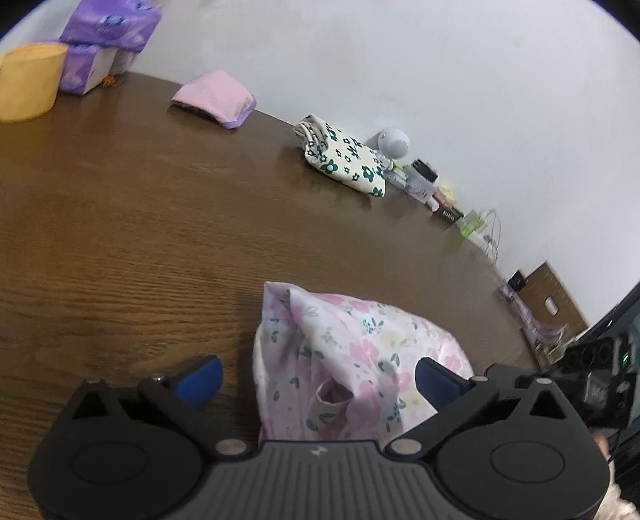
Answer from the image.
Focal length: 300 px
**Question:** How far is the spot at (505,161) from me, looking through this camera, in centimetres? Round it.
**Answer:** ~86 centimetres

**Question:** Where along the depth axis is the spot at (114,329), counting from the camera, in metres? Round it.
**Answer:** ~0.13 metres

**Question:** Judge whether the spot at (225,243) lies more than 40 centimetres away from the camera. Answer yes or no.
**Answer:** no

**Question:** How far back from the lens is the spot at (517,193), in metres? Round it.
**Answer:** ~1.01 metres

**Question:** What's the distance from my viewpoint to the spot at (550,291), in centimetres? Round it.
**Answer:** ~107 centimetres

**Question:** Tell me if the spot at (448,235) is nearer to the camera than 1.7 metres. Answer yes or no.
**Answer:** yes

